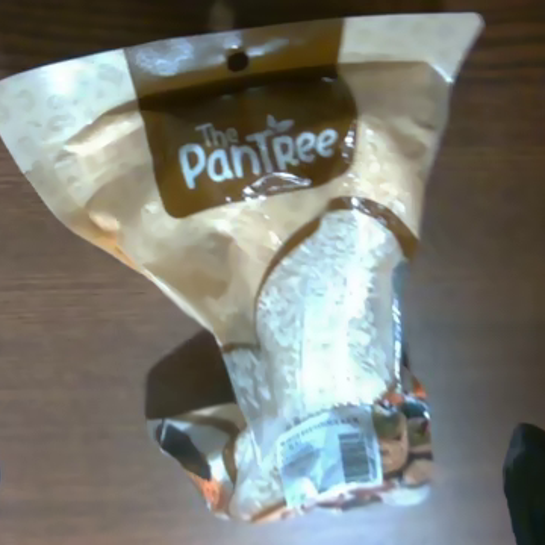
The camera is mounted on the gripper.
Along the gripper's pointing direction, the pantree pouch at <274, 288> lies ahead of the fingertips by 8.4 centimetres.
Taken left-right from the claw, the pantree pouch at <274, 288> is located 0.7 centimetres right.
